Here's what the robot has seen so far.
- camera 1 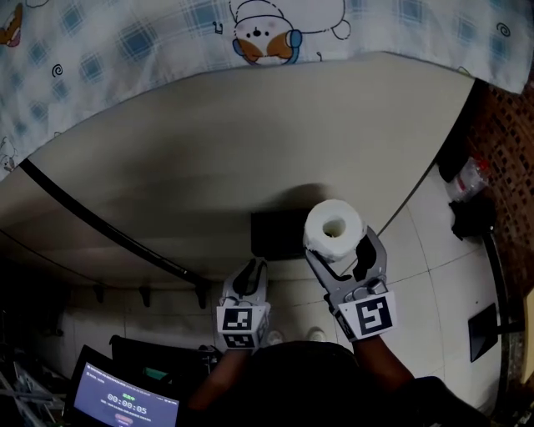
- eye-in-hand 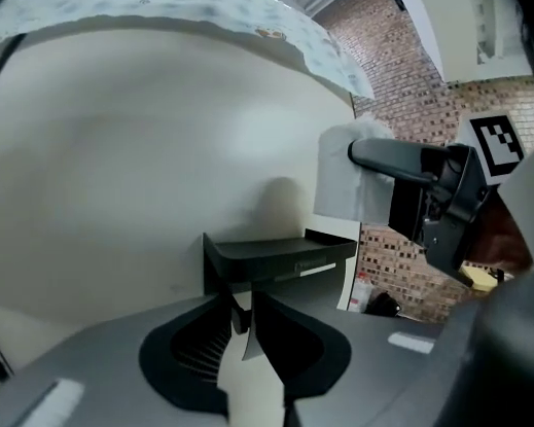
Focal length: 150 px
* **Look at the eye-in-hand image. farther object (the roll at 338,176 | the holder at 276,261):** The roll.
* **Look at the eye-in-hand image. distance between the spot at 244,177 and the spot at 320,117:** 25 cm.
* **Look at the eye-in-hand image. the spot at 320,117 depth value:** 32 cm.
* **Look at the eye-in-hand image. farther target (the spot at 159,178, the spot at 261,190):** The spot at 261,190.
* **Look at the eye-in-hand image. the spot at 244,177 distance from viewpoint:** 22 cm.
